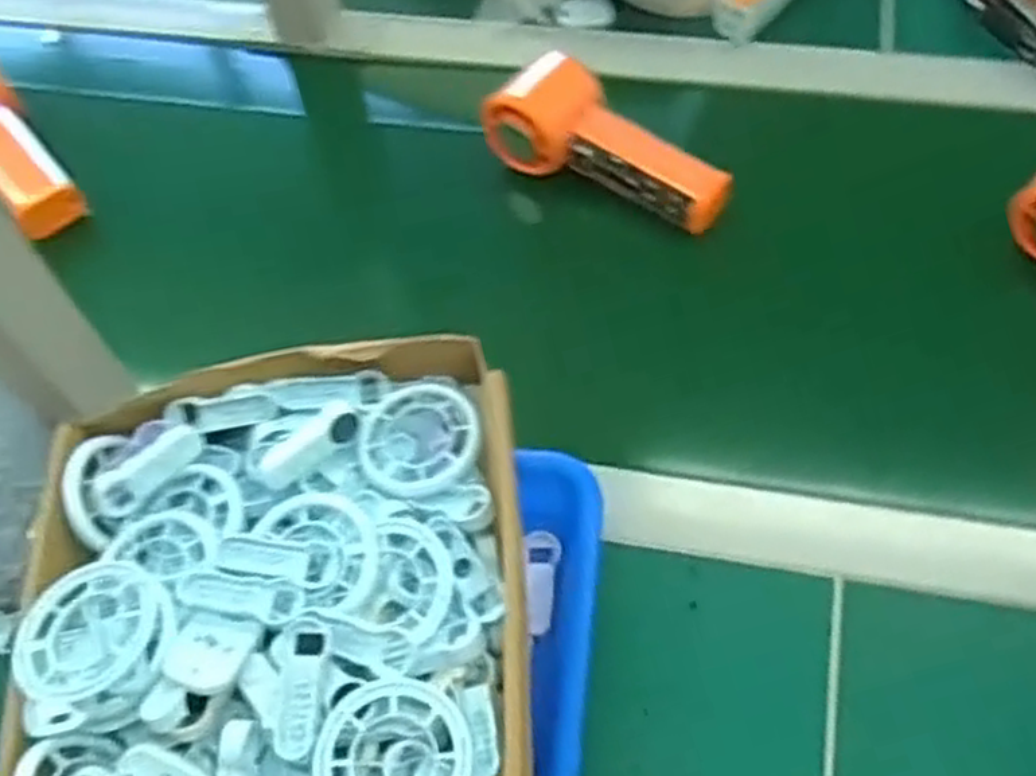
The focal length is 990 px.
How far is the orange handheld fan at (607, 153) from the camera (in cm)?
62.0
